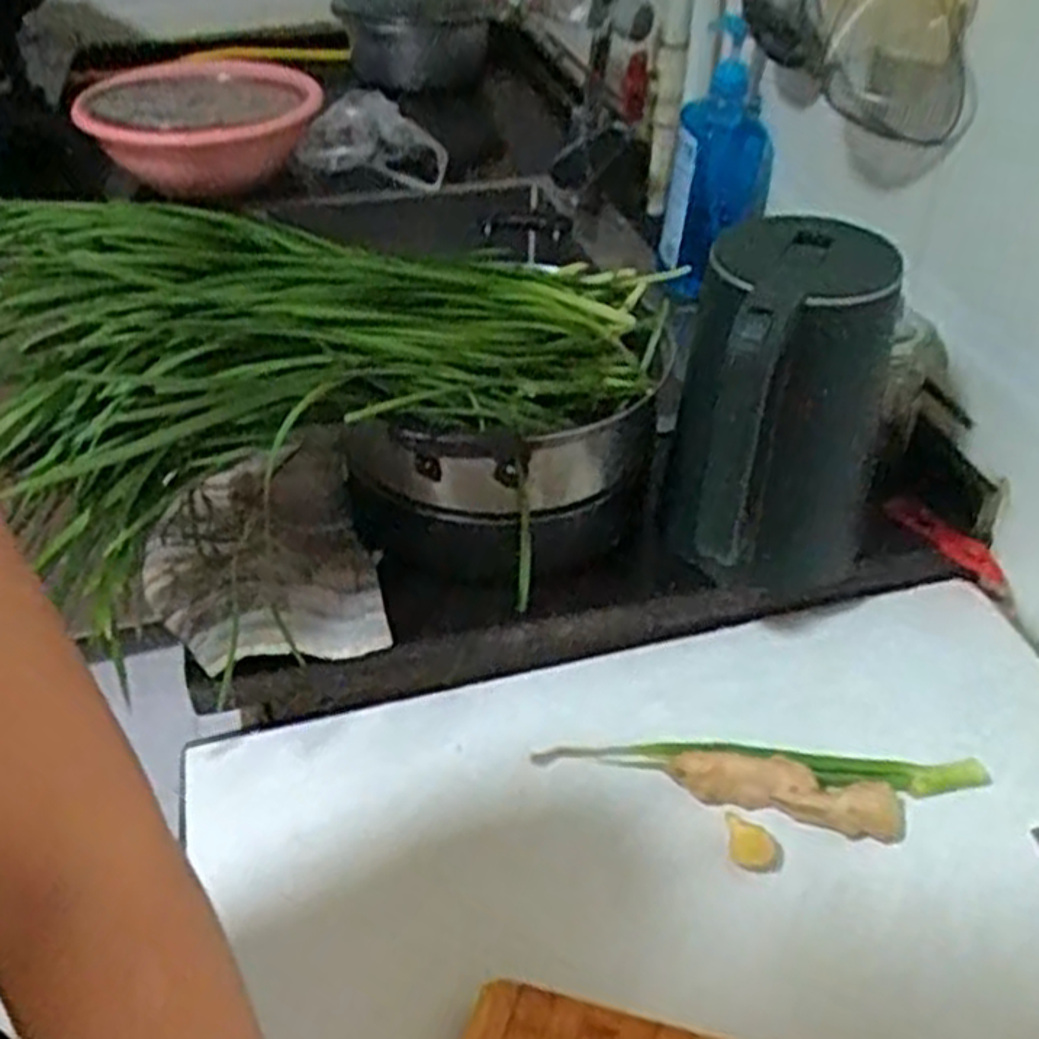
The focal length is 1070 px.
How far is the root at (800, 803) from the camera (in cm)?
65.8
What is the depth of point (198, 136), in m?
1.303
